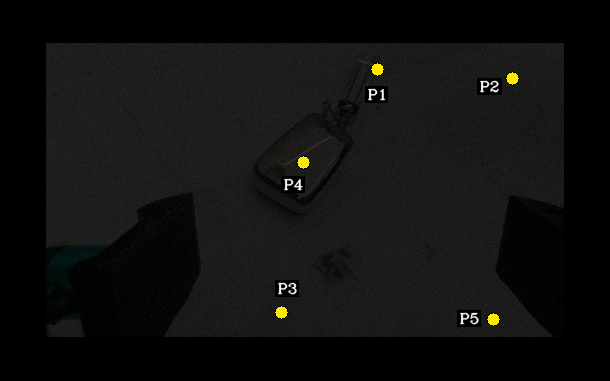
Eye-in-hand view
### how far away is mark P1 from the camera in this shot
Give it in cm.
Approximately 33.4 cm.

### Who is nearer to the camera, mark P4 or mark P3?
Mark P3.

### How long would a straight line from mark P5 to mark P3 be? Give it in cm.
Approximately 10.6 cm.

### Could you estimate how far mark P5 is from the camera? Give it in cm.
Approximately 16.8 cm.

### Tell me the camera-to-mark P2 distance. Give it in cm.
Approximately 37.2 cm.

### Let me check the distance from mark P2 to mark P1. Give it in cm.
Approximately 16.3 cm.

